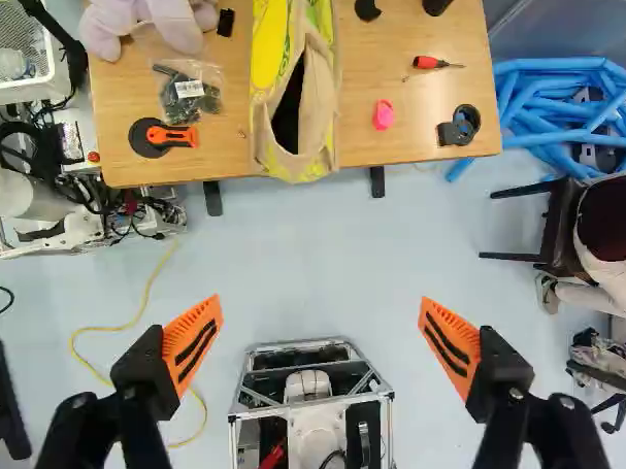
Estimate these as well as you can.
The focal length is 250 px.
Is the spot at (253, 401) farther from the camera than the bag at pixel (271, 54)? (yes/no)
Yes
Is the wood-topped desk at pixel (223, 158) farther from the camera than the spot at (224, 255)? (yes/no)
No
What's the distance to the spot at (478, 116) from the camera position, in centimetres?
70.5 centimetres
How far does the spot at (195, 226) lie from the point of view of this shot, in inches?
48.0 inches
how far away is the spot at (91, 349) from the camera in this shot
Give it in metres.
1.162 metres
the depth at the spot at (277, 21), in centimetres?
46.5 centimetres
